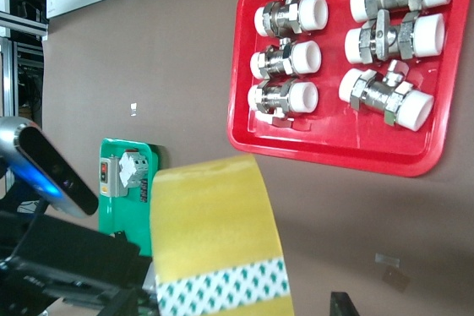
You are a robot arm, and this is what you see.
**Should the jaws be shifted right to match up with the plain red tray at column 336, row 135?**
Yes

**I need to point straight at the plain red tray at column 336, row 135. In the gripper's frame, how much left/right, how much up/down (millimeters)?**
120 right / 86 up

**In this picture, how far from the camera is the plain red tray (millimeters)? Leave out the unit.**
447

